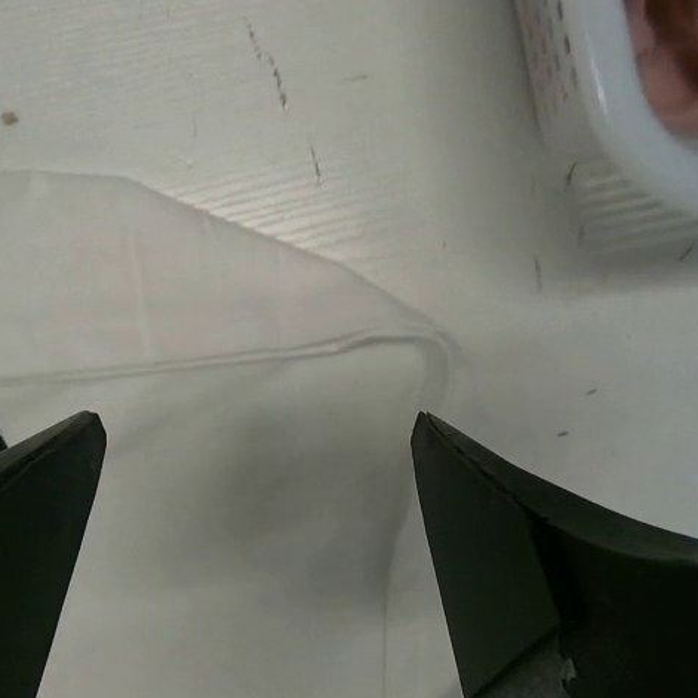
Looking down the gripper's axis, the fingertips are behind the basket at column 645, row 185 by 1.6 inches.
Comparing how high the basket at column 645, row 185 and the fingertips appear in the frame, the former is higher.
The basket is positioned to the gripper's right.
